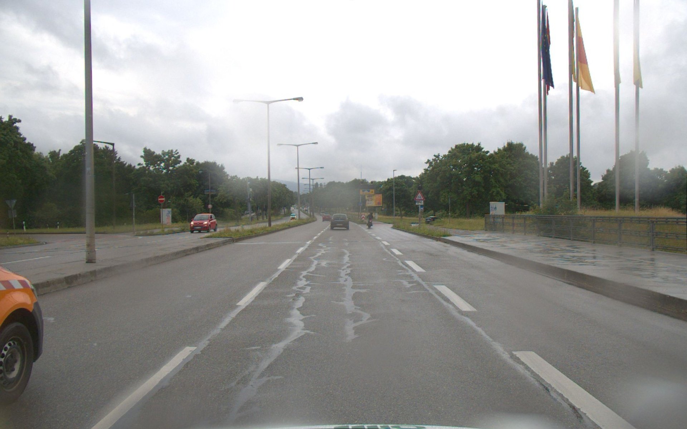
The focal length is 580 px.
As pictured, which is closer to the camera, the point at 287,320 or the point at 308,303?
the point at 287,320

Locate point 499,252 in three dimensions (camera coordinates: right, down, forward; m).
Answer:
(5.21, 1.36, 20.05)

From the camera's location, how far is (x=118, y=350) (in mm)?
6300

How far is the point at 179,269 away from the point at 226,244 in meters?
10.5

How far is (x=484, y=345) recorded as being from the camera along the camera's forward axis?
22.2 feet

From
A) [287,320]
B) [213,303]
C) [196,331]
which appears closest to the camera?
[196,331]

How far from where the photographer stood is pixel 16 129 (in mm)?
68686

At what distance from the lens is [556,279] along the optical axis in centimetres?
1337

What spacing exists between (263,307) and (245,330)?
1.60 m

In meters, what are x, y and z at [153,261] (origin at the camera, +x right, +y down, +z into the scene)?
(-5.33, 1.32, 15.75)

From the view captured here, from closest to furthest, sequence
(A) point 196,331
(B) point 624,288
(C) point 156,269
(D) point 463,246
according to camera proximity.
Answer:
1. (A) point 196,331
2. (B) point 624,288
3. (C) point 156,269
4. (D) point 463,246

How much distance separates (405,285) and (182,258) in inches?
321

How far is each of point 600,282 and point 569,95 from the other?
1586 inches

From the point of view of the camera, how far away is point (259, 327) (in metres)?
7.66

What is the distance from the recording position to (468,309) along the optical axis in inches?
363

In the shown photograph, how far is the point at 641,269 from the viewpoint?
1309cm

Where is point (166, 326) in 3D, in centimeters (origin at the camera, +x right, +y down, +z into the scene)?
(-237, 143, 751)

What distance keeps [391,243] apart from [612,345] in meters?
20.3

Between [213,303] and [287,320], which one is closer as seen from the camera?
[287,320]

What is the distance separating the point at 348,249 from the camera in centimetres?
2300

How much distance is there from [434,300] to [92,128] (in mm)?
8846

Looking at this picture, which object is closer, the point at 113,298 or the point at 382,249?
the point at 113,298

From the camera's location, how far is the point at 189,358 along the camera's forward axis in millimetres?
5853
